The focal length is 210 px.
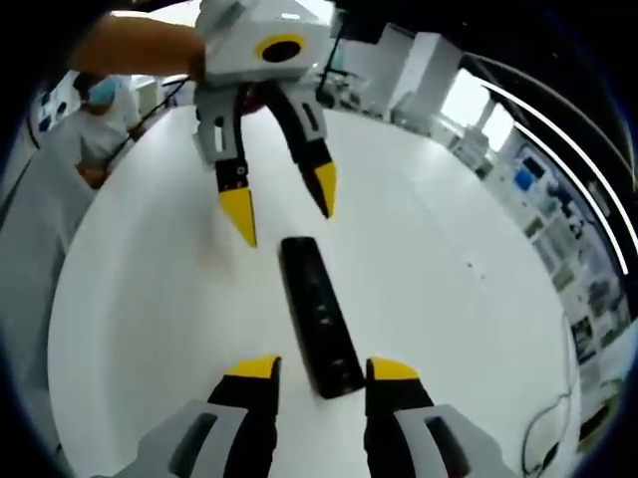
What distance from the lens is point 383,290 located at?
8.83 inches

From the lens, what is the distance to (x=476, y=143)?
1618 mm

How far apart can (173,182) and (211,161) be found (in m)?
0.19

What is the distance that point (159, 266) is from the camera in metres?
0.17

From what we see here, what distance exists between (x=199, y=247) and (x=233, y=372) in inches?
6.32

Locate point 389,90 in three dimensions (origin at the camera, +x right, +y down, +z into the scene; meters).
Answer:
(1.063, -2.549, 2.416)

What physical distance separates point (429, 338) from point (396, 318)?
0.05 metres

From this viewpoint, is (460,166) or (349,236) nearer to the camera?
(349,236)

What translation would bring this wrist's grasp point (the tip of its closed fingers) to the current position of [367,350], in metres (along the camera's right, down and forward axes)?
(0.032, 0.035, 0.052)

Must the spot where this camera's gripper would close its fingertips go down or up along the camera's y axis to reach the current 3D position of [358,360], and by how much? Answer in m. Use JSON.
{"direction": "down", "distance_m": 0.036}

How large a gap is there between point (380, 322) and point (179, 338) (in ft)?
0.63

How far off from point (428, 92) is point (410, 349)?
148.76 inches

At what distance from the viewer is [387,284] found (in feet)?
0.76

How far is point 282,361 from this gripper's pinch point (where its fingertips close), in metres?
0.06

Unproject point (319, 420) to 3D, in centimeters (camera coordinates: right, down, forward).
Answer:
(-0.1, 13.7, 13.3)

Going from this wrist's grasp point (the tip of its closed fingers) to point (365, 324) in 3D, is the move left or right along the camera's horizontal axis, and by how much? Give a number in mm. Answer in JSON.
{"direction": "right", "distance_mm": 32}

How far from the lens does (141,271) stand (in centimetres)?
16.0

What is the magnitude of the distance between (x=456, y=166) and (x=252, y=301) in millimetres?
840

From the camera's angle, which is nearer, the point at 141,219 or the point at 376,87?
the point at 141,219

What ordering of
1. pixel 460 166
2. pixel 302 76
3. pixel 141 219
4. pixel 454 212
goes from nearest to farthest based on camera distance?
pixel 302 76, pixel 141 219, pixel 454 212, pixel 460 166

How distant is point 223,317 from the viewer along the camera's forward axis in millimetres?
166

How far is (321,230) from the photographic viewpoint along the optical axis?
0.836 feet

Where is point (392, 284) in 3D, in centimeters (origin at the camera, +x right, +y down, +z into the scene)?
(8.2, 3.5, 23.2)

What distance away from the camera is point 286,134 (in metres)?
0.16

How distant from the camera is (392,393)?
71mm

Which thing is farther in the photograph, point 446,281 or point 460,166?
point 460,166

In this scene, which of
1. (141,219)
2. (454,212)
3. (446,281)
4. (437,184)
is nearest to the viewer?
(141,219)
